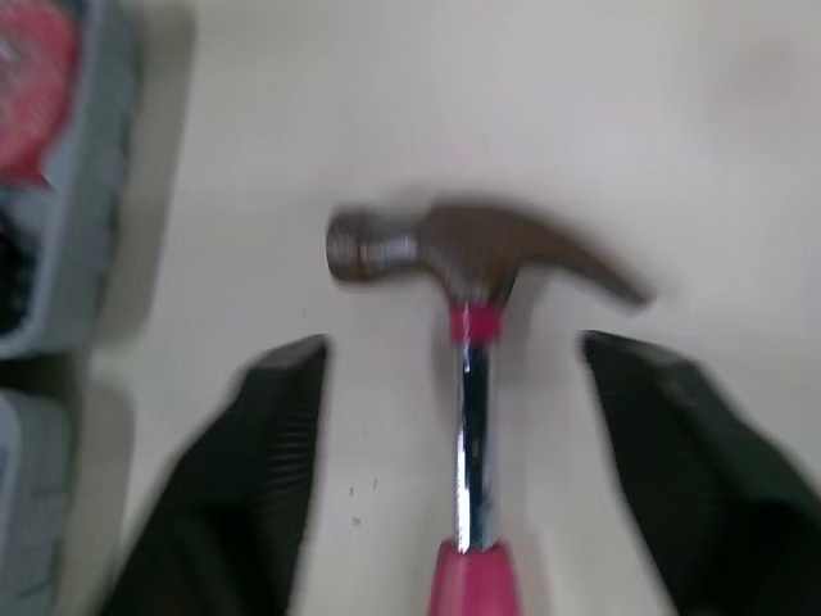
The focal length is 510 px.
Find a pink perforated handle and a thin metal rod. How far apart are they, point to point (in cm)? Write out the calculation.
Pink perforated handle: pixel (475, 583), depth ~ 10.4 cm
Thin metal rod: pixel (475, 499), depth ~ 10.9 cm
Gap in the image plane ~ 1.6 cm
Depth gap = 10.9 - 10.4 = 0.5 cm
Total distance = sqrt(gap in the image plane**2 + depth gap**2) = sqrt(1.6**2 + 0.5**2) = 1.7 cm
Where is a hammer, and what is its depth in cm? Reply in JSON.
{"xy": [471, 244], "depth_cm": 11.5}
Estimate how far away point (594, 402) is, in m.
0.111
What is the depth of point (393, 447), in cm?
12.3
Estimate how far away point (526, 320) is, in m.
0.120
